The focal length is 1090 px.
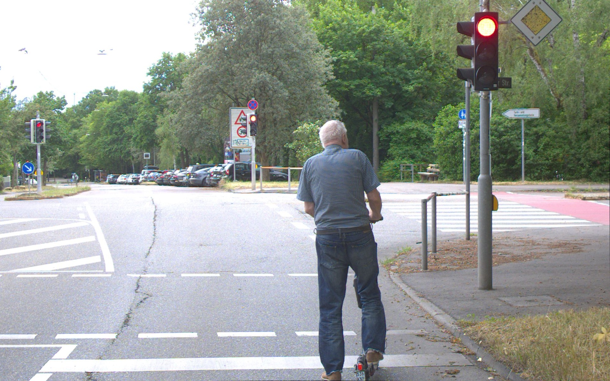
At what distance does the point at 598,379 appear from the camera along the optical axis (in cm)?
666

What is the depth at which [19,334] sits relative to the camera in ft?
31.7

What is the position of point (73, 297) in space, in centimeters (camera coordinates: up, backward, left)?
(-124, -1225, 258)

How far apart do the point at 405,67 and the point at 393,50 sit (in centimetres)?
121

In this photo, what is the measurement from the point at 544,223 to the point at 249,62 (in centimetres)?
3146

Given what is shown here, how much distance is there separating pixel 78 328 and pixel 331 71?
42381 mm

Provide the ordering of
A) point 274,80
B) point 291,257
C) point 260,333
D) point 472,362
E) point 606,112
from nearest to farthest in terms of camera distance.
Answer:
point 472,362
point 260,333
point 291,257
point 606,112
point 274,80

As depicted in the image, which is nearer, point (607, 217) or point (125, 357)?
point (125, 357)

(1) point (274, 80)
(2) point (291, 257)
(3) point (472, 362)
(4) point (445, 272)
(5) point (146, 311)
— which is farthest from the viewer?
(1) point (274, 80)

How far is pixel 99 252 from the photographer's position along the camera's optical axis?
1743 cm

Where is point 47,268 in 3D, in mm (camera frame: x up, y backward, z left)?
(-1130, -15126, 3548)

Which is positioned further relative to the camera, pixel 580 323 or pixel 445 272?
pixel 445 272

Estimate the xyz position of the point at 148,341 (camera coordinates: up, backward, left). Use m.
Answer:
(-1.32, -9.35, 1.33)

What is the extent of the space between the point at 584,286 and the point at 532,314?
7.81 feet

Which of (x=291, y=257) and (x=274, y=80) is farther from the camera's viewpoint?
(x=274, y=80)

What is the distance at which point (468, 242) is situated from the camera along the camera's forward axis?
63.6ft

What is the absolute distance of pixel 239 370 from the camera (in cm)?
813

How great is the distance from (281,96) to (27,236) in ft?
103

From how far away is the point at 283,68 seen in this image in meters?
56.2

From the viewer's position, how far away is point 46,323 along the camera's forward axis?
10415mm

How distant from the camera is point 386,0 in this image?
6952 cm

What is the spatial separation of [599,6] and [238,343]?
1398 inches

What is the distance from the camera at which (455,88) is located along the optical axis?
211ft
